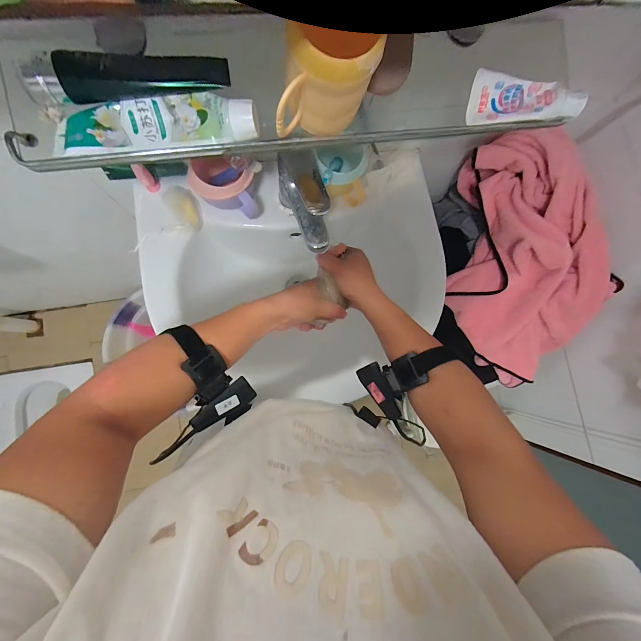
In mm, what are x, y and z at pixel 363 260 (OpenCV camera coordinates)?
(57, -79, 396)

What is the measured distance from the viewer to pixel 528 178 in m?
0.522

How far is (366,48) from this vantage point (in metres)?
0.223

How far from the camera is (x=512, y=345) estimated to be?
62.1 cm

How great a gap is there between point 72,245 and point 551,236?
5.013 feet

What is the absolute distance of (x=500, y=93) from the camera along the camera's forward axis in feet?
1.088

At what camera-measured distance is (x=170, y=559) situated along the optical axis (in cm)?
16.0

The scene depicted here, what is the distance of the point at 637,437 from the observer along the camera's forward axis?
0.573m

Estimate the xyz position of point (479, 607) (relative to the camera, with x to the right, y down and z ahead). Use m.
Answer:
(0.084, 0.151, 0.157)

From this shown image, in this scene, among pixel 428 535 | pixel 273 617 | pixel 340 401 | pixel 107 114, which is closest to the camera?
pixel 273 617

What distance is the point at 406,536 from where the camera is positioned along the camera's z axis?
0.194 m

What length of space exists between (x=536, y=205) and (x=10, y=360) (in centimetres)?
168.6

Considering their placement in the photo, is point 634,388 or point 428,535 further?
point 634,388

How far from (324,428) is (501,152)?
1.818 feet

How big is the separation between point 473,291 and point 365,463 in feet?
1.559

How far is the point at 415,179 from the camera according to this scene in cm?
52.2

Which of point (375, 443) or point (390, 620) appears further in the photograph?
point (375, 443)

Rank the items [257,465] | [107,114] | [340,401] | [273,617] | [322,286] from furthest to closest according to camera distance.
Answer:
[340,401], [322,286], [107,114], [257,465], [273,617]

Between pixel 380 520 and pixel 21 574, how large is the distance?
19.0 centimetres

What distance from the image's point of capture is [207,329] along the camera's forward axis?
307 millimetres

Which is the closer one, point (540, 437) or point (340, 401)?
point (340, 401)

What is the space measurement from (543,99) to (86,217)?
1.455 meters

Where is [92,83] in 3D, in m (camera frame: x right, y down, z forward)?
(-0.203, -0.211, 0.265)
